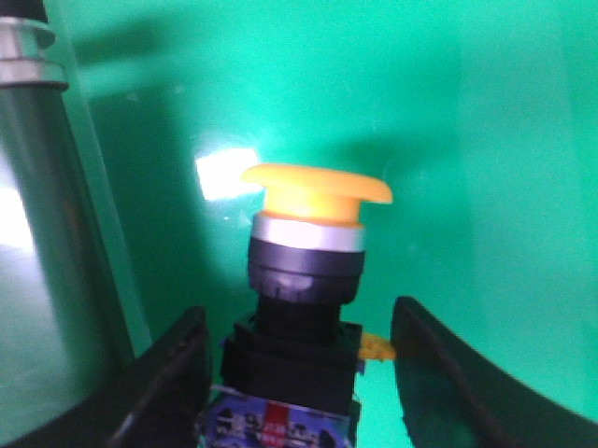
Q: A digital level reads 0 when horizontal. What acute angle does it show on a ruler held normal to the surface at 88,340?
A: Approximately 65 deg
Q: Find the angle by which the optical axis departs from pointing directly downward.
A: Approximately 9 deg
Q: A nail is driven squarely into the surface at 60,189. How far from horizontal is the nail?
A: Approximately 41 deg
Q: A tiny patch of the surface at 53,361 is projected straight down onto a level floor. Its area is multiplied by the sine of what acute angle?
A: Approximately 87 deg
